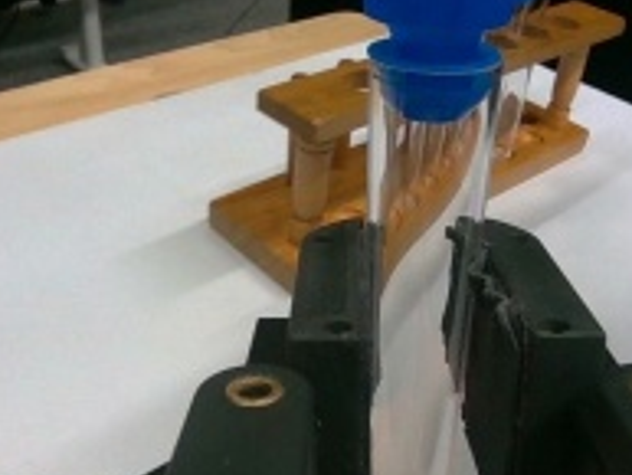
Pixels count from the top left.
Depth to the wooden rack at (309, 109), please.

10.8in.

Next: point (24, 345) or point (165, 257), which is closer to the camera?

Point (24, 345).

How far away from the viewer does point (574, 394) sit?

2.8in.

